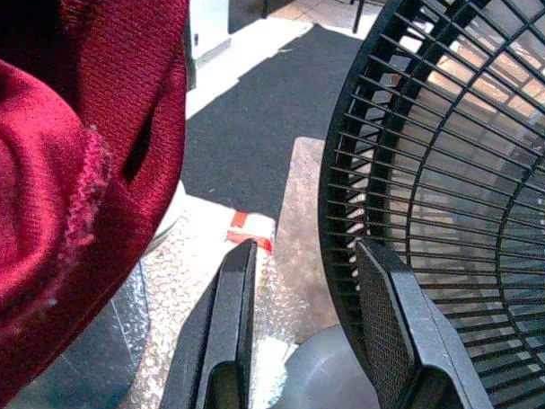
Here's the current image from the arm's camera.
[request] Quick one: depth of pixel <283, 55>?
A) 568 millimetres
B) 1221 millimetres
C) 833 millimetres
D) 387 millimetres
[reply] B) 1221 millimetres
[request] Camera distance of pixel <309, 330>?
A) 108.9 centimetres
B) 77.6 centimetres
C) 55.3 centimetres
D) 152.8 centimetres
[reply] C) 55.3 centimetres
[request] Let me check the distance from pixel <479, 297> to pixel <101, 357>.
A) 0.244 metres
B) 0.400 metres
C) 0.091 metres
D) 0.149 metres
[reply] A) 0.244 metres
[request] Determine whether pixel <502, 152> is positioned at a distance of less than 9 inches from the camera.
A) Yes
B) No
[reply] A) Yes
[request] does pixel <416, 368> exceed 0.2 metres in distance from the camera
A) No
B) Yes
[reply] A) No
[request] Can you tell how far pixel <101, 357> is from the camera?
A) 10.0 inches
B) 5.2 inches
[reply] A) 10.0 inches
